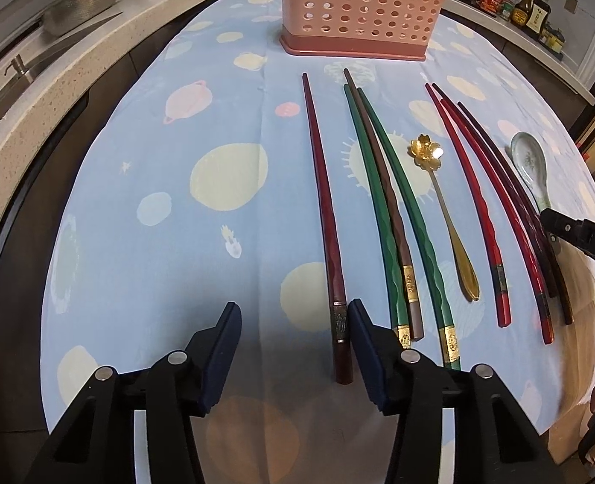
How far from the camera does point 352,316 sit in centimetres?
10.8

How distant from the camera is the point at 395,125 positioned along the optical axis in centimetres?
18.2

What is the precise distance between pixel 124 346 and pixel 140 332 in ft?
0.04

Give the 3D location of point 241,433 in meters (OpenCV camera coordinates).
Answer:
(-0.026, 0.090, 0.097)

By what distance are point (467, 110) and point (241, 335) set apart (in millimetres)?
286

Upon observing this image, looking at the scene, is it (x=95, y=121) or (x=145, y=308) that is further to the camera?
(x=95, y=121)

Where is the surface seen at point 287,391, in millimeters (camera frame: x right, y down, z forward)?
(-4, 69, 107)

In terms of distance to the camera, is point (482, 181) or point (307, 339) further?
point (482, 181)

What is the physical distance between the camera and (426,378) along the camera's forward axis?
0.06 m

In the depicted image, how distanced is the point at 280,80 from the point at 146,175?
139 mm

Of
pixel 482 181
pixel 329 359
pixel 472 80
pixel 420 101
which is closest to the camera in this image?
pixel 329 359

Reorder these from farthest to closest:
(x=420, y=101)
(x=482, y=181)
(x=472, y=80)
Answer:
(x=472, y=80) → (x=420, y=101) → (x=482, y=181)

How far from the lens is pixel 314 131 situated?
173 mm

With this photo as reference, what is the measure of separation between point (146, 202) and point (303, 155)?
106 millimetres

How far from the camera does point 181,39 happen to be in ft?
0.83

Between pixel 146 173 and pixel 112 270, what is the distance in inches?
2.78

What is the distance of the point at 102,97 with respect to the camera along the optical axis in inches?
8.44

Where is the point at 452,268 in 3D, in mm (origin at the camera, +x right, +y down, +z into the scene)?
(92, 16, 135)

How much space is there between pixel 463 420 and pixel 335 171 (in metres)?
0.15

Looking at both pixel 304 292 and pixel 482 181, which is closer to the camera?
pixel 304 292

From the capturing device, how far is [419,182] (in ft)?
0.53

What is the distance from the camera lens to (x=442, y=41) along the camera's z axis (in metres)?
0.30

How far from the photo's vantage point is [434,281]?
13.0cm
